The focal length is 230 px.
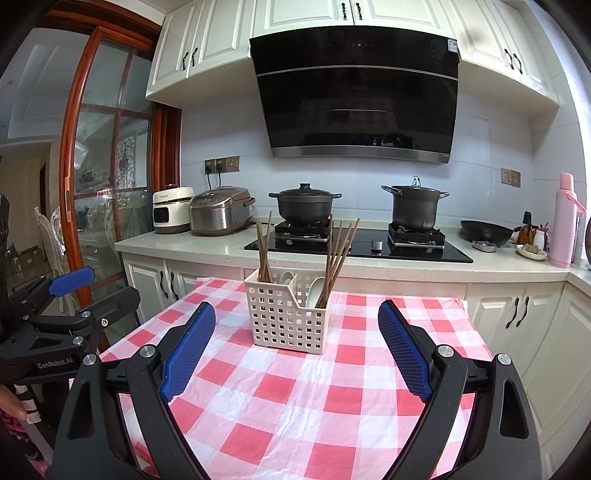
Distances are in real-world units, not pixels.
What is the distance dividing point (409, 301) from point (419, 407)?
37.0 centimetres

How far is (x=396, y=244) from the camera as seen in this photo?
2.602ft

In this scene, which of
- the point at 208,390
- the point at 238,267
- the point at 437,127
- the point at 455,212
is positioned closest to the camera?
the point at 208,390

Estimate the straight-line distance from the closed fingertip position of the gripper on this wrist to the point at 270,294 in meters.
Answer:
0.269

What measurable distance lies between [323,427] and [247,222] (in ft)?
3.425

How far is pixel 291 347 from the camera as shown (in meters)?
0.412

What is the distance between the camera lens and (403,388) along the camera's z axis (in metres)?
0.294

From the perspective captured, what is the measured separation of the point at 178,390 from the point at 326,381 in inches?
13.03

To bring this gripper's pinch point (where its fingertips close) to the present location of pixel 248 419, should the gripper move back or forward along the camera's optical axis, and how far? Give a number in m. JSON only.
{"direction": "forward", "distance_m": 0.125}

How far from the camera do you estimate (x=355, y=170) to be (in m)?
1.127

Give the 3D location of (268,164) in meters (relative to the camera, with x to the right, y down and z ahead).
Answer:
(-0.162, -0.456, 1.235)

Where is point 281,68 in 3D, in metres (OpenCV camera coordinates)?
(-0.067, -0.769, 0.780)

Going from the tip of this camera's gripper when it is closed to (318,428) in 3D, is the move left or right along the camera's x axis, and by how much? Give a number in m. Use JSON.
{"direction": "right", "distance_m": 0.030}

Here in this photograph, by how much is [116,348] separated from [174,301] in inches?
21.93

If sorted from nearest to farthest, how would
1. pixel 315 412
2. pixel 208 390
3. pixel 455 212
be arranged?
pixel 315 412, pixel 208 390, pixel 455 212

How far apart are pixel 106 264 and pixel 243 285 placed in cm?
105.6

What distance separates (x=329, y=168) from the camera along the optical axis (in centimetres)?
115.9

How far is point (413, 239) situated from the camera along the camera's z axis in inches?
30.85

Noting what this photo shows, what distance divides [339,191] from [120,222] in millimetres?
1327

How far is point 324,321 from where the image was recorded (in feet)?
1.245

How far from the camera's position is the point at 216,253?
2.472 feet

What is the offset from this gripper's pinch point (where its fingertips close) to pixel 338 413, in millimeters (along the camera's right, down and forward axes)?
(60, 213, 137)

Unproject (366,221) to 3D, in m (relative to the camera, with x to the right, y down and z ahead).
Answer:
(0.370, -0.120, 1.168)

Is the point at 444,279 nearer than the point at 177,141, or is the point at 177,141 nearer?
the point at 444,279

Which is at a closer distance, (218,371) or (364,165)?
(218,371)

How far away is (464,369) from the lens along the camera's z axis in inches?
2.36

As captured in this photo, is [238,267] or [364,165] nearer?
[238,267]
